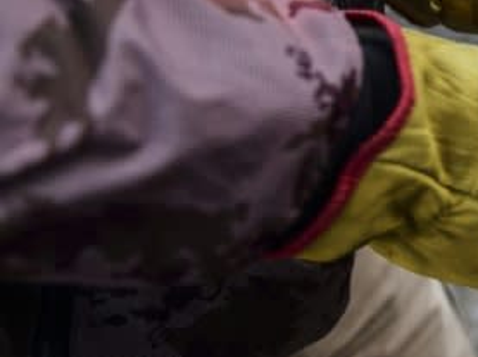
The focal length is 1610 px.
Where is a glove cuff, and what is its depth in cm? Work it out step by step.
Position in the image: (366, 116)
Endpoints: (295, 254), (399, 28)
Apparent size = √((399 − 295)² + (254 − 28)²) = 249 px
Physical size ≈ 11.2 cm
Distance = focal length × physical size / apparent size = 1610 × 11.2 / 249 = 72.4 cm
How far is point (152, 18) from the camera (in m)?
0.67
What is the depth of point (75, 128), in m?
0.65
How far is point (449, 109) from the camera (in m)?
0.75
